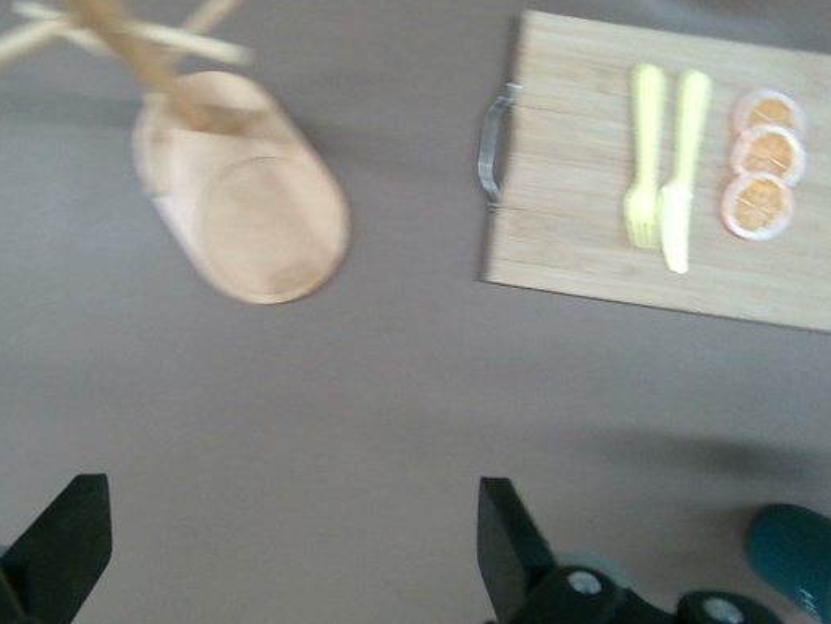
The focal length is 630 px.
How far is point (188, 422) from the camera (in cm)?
56.1
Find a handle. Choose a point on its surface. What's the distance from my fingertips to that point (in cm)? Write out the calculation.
Where the fingertips would meet: at (294, 514), depth ≈ 16.4 cm
Handle: at (696, 84), depth ≈ 53.8 cm
Ahead = object depth - fingertip depth = 53.8 - 16.4 = 37.4 cm
Right of the fingertips ≈ 32.4 cm
Down from the fingertips ≈ -22.9 cm
Total distance = √(ahead² + right² + down²) = √(37.4² + 32.4² + (-22.9)²) = 54.5 cm
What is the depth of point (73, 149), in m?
0.562
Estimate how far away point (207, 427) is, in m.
0.561
